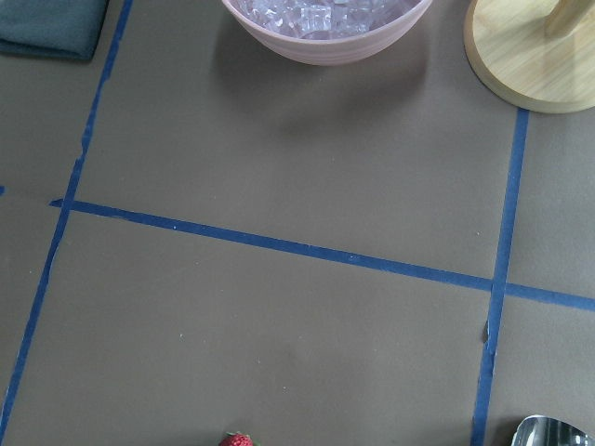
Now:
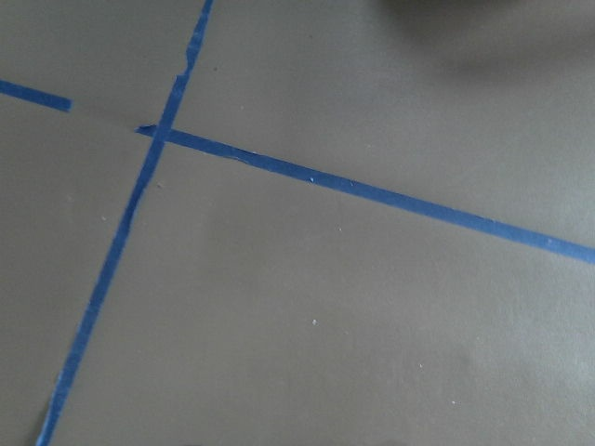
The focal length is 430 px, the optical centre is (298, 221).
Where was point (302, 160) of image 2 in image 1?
[167, 213]
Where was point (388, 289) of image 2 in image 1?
[233, 305]
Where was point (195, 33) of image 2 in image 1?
[87, 126]
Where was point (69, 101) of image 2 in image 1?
[3, 187]
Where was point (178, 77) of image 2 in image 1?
[77, 160]
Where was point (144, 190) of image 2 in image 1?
[57, 248]
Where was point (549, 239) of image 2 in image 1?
[351, 255]
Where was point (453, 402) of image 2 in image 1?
[283, 387]
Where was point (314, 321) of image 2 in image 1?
[181, 335]
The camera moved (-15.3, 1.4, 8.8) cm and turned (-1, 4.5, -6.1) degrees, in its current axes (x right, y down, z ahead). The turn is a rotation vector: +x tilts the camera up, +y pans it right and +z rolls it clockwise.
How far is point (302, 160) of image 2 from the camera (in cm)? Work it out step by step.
Match in image 1: (167, 213)
Lens distortion: small
With the camera's turn undone = (167, 213) rotated by (1, -4.5, 6.1) degrees = (131, 189)
Shift in x = 131 - 302 = -171 px
Pixels from centre = 131 - 298 = -167 px
Depth = (focal length * move right - pixels from centre * move ahead) / shift = (430 * (-15.3) - (-167) * 8.8) / (-171) = (-6579 - (-1469.6)) / (-171) = -5109.4 / (-171) = 29.9 cm
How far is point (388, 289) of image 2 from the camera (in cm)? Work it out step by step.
Match in image 1: (233, 305)
Lens distortion: small
With the camera's turn undone = (233, 305) rotated by (1, -4.5, 6.1) degrees = (190, 289)
Shift in x = 190 - 388 = -198 px
Pixels from centre = 190 - 298 = -108 px
Depth = (focal length * move right - pixels from centre * move ahead) / shift = (430 * (-15.3) - (-108) * 8.8) / (-198) = (-6579 - (-950.4)) / (-198) = -5628.6 / (-198) = 28.4 cm
